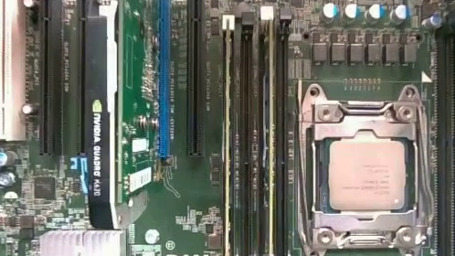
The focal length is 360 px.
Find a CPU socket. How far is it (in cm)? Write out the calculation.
Position in the image: (365, 197)
Edge pixels: (363, 101), (365, 248)
Size in pixels = sqrt((365 - 363)**2 + (248 - 101)**2) = 147 px
Actual size ~ 8.3 cm
Distance = focal length * actual size / size in pixels = 360 * 8.3 / 147 = 20.3 cm
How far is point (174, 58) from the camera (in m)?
0.208
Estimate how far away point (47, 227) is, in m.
0.206
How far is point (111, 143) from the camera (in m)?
0.137
